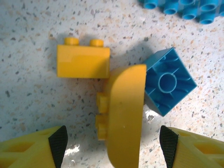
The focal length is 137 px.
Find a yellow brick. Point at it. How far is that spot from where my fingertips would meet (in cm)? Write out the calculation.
Where the fingertips would meet: pixel (113, 133), depth ≈ 9.3 cm
Yellow brick: pixel (83, 61), depth ≈ 8.2 cm
Ahead = object depth − fingertip depth = 8.2 − 9.3 = -1.1 cm
Right of the fingertips ≈ -1.8 cm
Down from the fingertips ≈ -4.8 cm
Total distance = √(ahead² + right² + down²) = √((-1.1)² + (-1.8)² + (-4.8)²) = 5.2 cm
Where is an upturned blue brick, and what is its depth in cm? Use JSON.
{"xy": [169, 82], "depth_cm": 9.1}
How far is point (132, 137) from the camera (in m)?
0.075
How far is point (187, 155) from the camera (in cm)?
6.1
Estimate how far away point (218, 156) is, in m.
0.057
